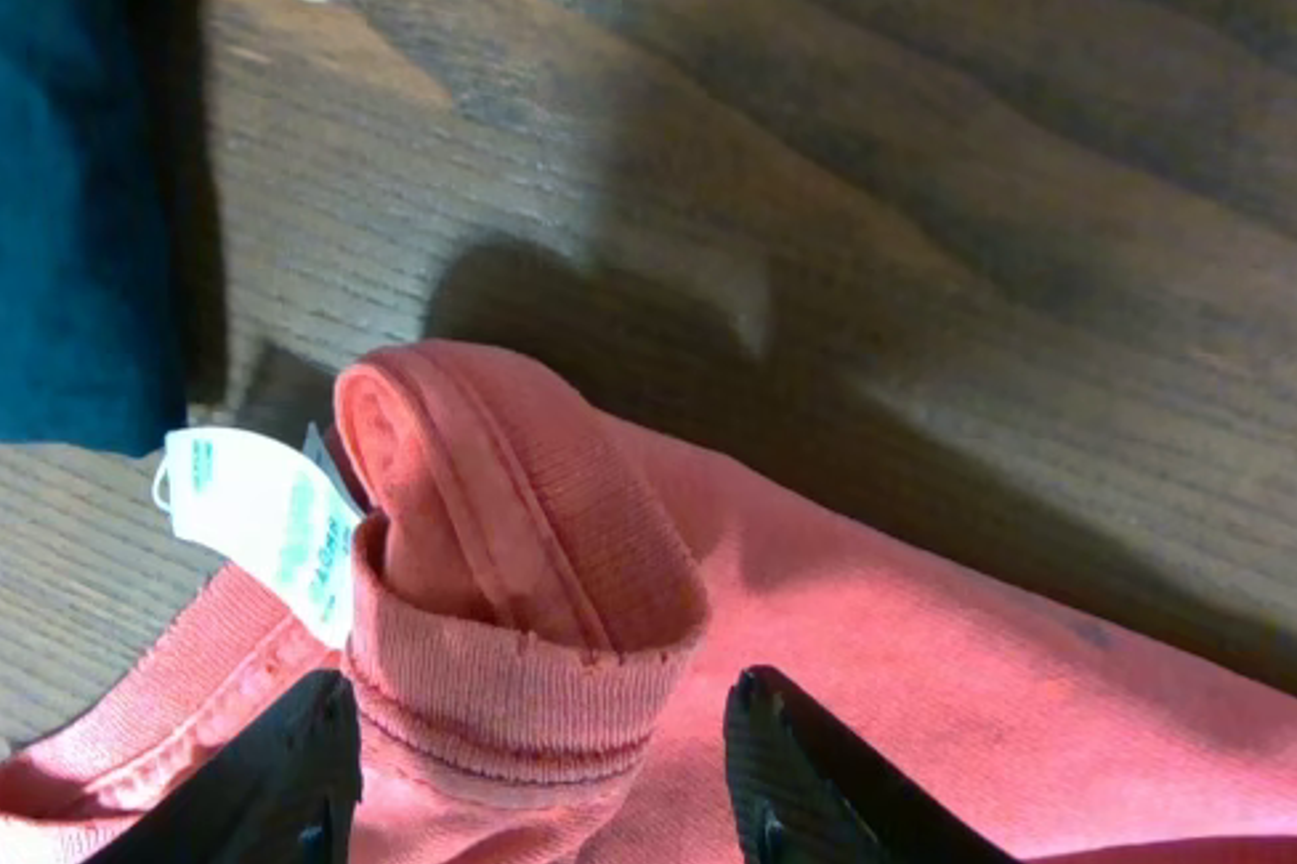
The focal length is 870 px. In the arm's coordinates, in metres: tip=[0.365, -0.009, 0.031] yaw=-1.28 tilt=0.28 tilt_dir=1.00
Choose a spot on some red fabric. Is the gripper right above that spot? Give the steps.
Red fabric: pixel (564, 530)
Where the gripper would land: (536, 707)
Offset right in the picture: about 0.001 m
Offset up in the picture: about 0.017 m
Picture right, in the arm's axes = (cos(yaw), sin(yaw)) = (cos(-1.28), sin(-1.28)) = (0.287, -0.958)
Picture up, in the arm's axes = (-sin(yaw), cos(yaw)) = (0.958, 0.287)
Move = offset right * picture right + offset up * picture up = 0.001 * (0.287, -0.958) + 0.017 * (0.958, 0.287) = (0.017, 0.004) m
Goal = tip + move = (0.365, -0.009) + (0.017, 0.004) = (0.382, -0.005) m
Length of the move = sqrt(0.017^2 + 0.004^2) = 0.017 m
Lined up (within 0.02 m)? 0.017 < 0.02, so yes
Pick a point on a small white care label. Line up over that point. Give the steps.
Small white care label: pixel (256, 503)
Where the gripper would land: (536, 707)
Offset right in the picture: about -0.052 m
Offset up in the picture: about 0.008 m
Picture right, in the arm's axes = (cos(yaw), sin(yaw)) = (cos(-1.28), sin(-1.28)) = (0.287, -0.958)
Picture up, in the arm's axes = (-sin(yaw), cos(yaw)) = (0.958, 0.287)
Move = offset right * picture right + offset up * picture up = -0.052 * (0.287, -0.958) + 0.008 * (0.958, 0.287) = (-0.007, 0.052) m
Goal = tip + move = (0.365, -0.009) + (-0.007, 0.052) = (0.358, 0.043) m
Length of the move = sqrt((-0.007)^2 + 0.052^2) = 0.052 m
Lined up before the move (within 0.02 m)? 0.052 >= 0.02, so no
